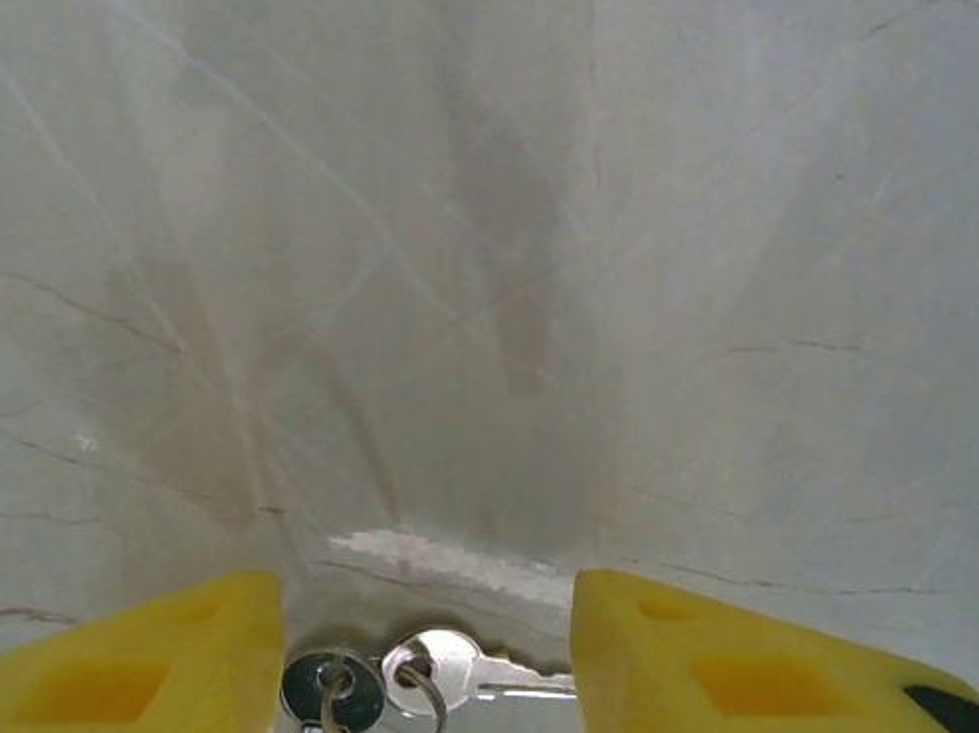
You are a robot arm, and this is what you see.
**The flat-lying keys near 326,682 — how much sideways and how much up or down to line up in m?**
0.013 m left, 0.016 m down

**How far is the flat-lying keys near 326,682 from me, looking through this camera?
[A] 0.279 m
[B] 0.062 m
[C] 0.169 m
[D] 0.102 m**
[D] 0.102 m

